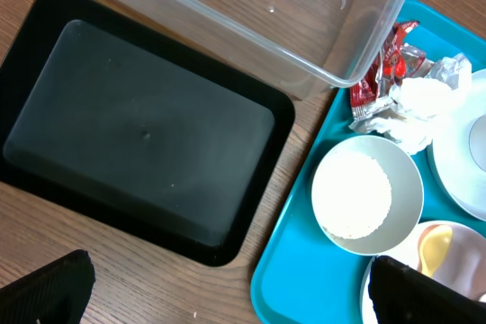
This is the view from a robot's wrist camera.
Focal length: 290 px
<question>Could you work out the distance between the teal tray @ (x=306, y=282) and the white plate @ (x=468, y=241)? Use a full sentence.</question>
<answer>The 3D distance between the teal tray @ (x=306, y=282) and the white plate @ (x=468, y=241) comes to 20 centimetres.</answer>
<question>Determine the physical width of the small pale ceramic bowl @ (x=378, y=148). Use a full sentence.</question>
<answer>To grasp the small pale ceramic bowl @ (x=378, y=148), the gripper must open about 11 centimetres.</answer>
